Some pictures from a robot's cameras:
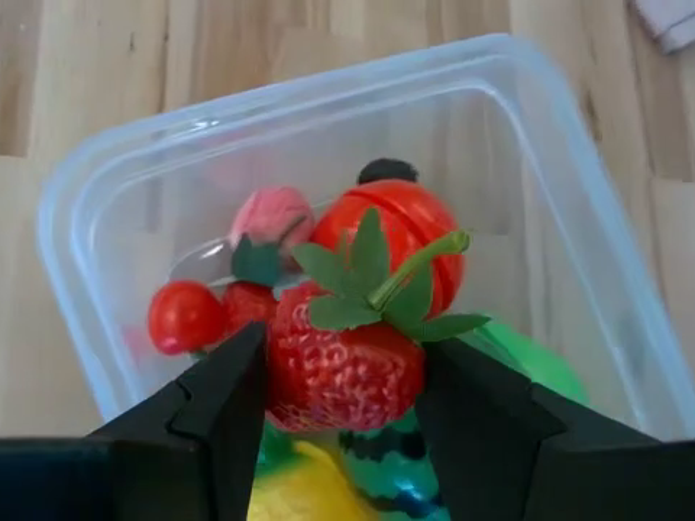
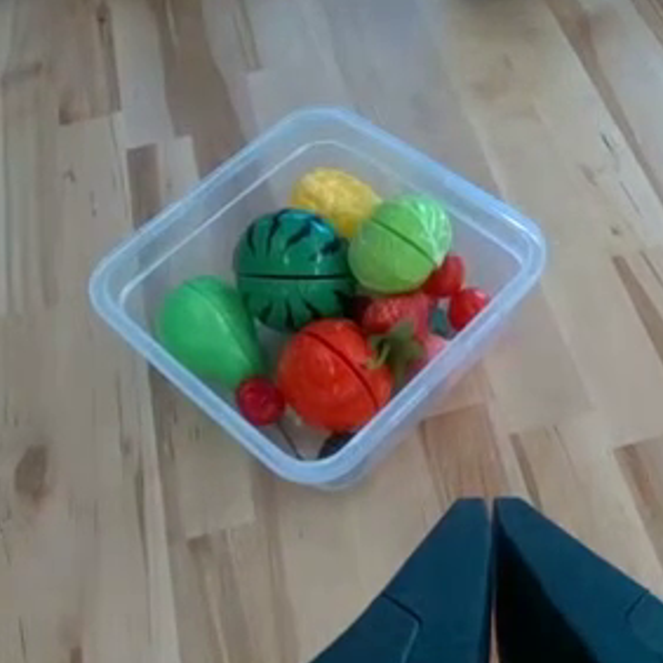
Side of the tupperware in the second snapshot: left.
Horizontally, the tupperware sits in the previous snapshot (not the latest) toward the right.
